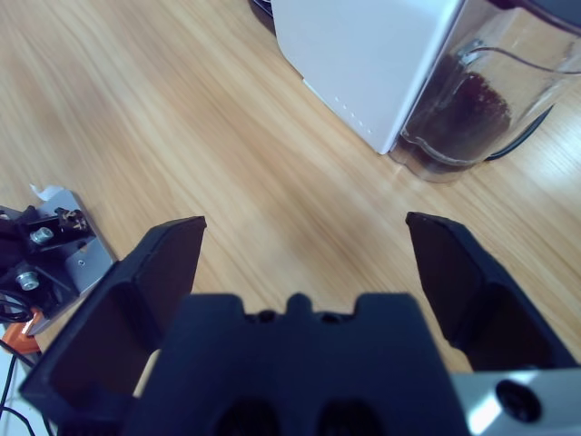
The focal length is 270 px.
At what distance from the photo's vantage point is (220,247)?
260 mm

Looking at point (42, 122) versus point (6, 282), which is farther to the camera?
point (42, 122)

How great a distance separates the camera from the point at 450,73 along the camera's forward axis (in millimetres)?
160

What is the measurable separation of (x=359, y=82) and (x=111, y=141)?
269 mm

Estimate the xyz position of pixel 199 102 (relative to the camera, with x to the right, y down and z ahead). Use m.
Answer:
(-0.110, -0.143, 0.300)

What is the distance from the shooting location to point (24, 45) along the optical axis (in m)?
0.34

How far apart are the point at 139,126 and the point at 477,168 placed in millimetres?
356

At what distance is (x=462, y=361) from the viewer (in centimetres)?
21.4

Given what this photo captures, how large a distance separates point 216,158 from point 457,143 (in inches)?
8.69

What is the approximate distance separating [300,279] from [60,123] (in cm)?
33.1

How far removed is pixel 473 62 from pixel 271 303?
22.3 cm

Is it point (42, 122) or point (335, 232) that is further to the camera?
point (42, 122)

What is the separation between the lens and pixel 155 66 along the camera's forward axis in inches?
12.41

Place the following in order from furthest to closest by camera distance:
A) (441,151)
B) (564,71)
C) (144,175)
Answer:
1. (144,175)
2. (441,151)
3. (564,71)

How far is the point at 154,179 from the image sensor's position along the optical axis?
28.2cm

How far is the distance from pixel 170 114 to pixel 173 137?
0.03 m

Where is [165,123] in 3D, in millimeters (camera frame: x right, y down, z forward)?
(-146, -119, 296)

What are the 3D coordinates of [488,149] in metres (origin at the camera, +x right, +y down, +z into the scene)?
(0.144, -0.062, 0.202)

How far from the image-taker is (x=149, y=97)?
306 millimetres

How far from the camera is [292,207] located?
266 mm

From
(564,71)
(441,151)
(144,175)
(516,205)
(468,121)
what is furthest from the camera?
(144,175)

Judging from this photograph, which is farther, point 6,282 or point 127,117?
point 127,117

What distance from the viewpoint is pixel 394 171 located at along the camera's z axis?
0.27 metres
